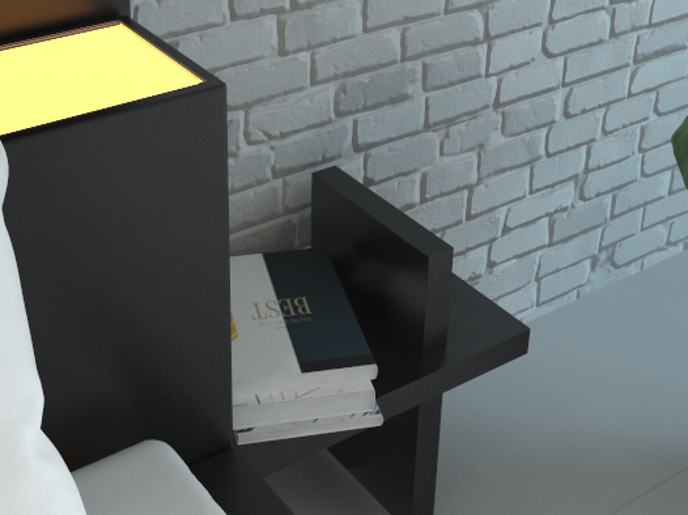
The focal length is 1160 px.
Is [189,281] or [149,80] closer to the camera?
[149,80]

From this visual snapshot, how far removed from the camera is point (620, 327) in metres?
2.08

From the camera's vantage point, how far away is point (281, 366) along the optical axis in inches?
53.6

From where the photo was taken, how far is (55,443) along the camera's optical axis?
1.16 m

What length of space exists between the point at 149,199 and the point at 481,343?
1.93ft

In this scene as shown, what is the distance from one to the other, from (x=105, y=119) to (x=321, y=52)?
56 centimetres

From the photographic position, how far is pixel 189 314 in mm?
1181

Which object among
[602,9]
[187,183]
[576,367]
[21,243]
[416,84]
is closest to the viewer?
[21,243]

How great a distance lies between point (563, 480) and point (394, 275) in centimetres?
47

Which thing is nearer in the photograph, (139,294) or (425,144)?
(139,294)

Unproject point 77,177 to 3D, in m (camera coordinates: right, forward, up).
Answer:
(-0.24, 1.02, 0.07)

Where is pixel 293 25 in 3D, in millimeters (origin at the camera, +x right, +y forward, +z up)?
(-64, 1468, 298)

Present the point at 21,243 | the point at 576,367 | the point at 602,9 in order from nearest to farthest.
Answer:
the point at 21,243 < the point at 602,9 < the point at 576,367

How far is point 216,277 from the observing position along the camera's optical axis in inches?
46.5

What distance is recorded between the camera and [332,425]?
1.37m

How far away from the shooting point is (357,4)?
1.52m

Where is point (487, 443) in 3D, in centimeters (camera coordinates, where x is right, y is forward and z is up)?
(21, 183, -28)

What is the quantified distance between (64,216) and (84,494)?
0.26 metres

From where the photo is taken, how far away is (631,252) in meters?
2.19

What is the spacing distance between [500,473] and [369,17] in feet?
2.30

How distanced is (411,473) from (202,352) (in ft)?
1.64

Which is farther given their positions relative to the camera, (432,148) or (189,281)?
(432,148)

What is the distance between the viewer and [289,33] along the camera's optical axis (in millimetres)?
1470
